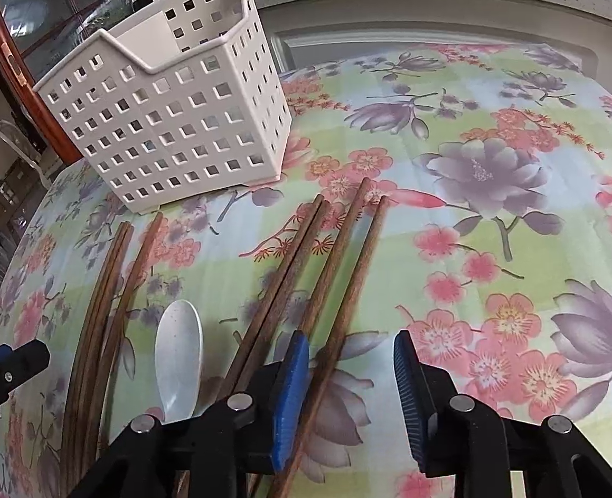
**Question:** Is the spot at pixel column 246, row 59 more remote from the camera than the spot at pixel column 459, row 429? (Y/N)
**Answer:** Y

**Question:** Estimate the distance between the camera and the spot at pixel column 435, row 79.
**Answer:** approximately 10.2 inches

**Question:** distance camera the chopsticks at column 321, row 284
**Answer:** approximately 6.2 inches

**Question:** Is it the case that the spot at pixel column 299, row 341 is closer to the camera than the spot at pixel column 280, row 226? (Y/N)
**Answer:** Y

